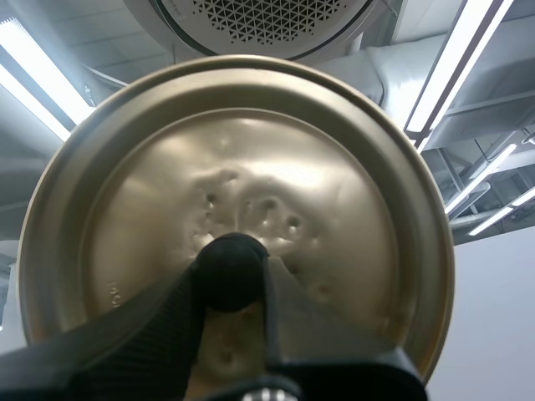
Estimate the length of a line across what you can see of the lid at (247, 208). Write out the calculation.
True size: about 17.1 cm
Opposite edges: (37, 189), (448, 228)
Size in pixels = sqrt((448 - 37)^2 + (228 - 189)^2) = 413 px
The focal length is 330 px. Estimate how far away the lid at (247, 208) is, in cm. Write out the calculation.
Distance = focal length * true size / size in pixels = 330 * 17.1 / 413 = 13.7 cm
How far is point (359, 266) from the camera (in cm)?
14.1
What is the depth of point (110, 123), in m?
0.137
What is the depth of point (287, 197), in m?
0.142
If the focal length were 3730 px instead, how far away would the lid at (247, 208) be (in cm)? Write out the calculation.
Distance = focal length * true size / size in pixels = 3730 * 17.1 / 413 = 154.4 cm
